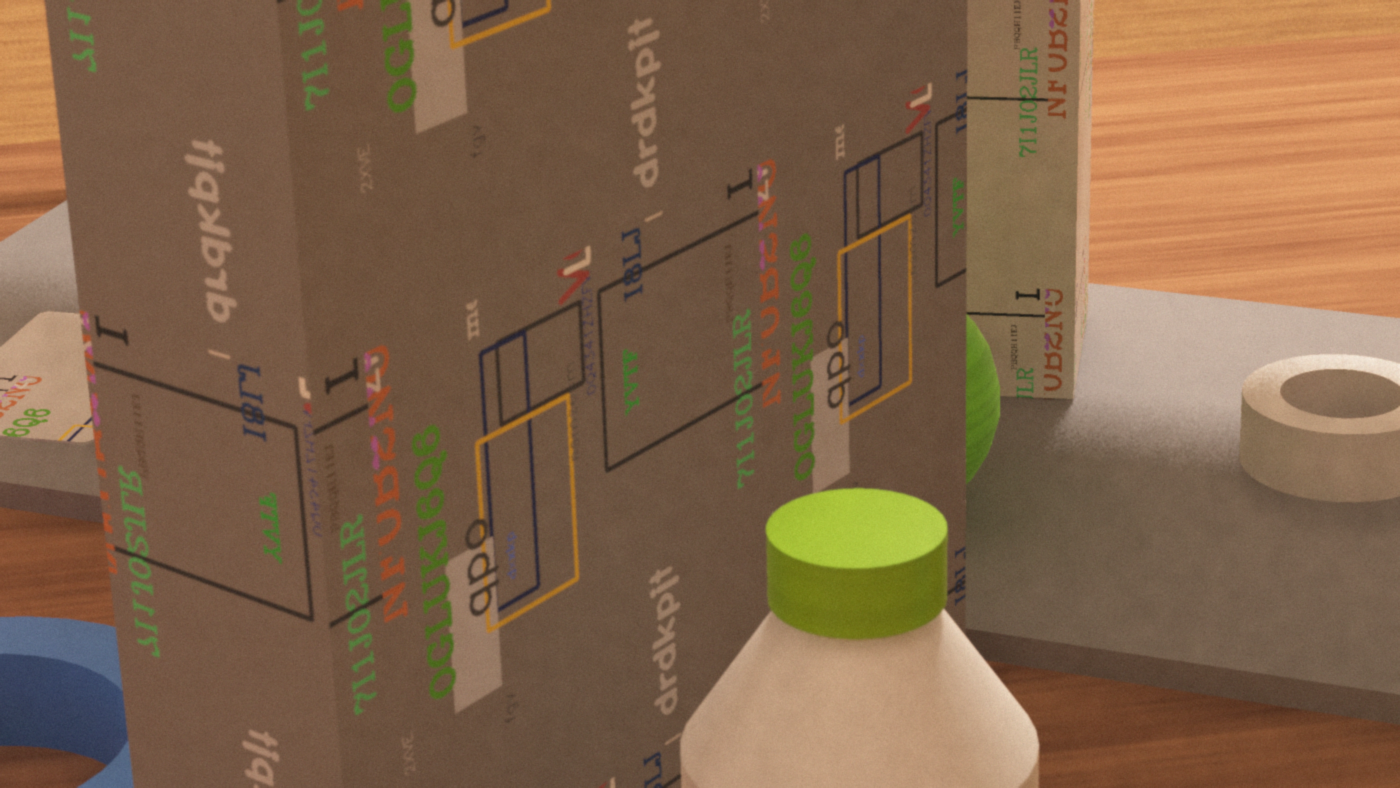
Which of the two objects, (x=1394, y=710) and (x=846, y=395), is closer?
(x=846, y=395)

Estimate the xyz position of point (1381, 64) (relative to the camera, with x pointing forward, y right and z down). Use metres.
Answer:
(1.182, 0.245, -0.118)

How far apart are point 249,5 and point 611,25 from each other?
0.284 ft

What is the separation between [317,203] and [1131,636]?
0.981ft

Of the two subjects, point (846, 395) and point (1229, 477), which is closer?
point (846, 395)

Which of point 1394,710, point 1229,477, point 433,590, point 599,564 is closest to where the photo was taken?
point 433,590

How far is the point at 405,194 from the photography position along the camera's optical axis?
1.826ft

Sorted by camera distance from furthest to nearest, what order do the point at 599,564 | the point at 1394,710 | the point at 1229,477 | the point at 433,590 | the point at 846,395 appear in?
1. the point at 1229,477
2. the point at 1394,710
3. the point at 846,395
4. the point at 599,564
5. the point at 433,590

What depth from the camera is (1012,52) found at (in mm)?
861

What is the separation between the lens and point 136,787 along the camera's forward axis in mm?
618

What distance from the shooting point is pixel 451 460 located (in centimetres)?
58.3

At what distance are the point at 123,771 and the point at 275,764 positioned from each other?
11.8 cm

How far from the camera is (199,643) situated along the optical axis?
1.937ft

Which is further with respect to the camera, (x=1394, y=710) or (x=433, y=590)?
(x=1394, y=710)

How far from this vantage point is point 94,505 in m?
0.863

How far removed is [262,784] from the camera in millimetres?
593

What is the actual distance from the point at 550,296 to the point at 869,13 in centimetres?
10.5

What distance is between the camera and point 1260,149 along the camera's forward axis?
1.103m

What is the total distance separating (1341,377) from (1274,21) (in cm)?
343.2

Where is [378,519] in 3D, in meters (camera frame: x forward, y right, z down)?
(0.570, -0.056, 0.022)

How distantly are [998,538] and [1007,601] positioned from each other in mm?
34

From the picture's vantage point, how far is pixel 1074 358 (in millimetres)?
894

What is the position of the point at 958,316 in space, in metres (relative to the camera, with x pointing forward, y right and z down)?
(0.711, 0.056, -0.017)
